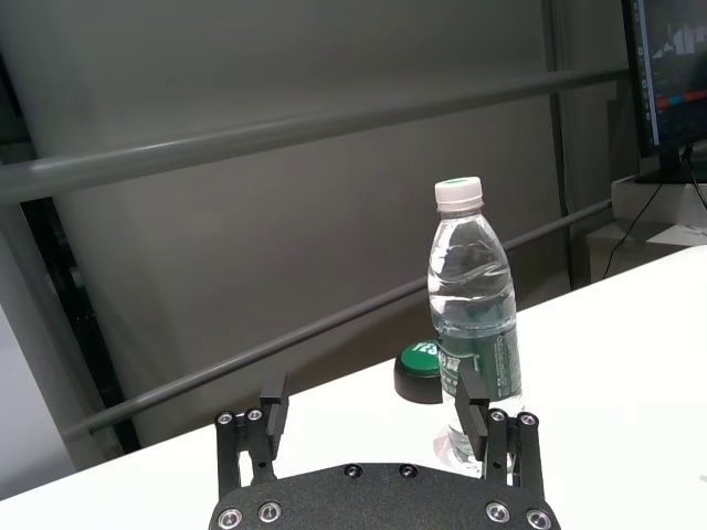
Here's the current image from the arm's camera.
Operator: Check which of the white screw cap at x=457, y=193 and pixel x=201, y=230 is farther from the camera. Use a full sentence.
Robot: Of the white screw cap at x=457, y=193 and pixel x=201, y=230, the one farther from the camera is pixel x=201, y=230.
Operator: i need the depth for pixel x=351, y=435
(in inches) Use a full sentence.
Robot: The z-distance from the camera to pixel x=351, y=435 is 16.3 inches.
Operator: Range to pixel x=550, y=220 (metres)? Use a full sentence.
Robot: Pixel x=550, y=220 lies at roughly 1.373 metres from the camera.
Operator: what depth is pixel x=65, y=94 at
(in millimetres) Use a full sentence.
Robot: Pixel x=65, y=94 appears at a camera distance of 720 millimetres.
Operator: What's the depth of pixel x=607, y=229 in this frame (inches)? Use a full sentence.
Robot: From where the picture was taken, pixel x=607, y=229 is about 44.0 inches away.
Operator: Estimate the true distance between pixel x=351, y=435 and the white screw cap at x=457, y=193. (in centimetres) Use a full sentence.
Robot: The distance separating pixel x=351, y=435 and the white screw cap at x=457, y=193 is roughly 25.5 centimetres.
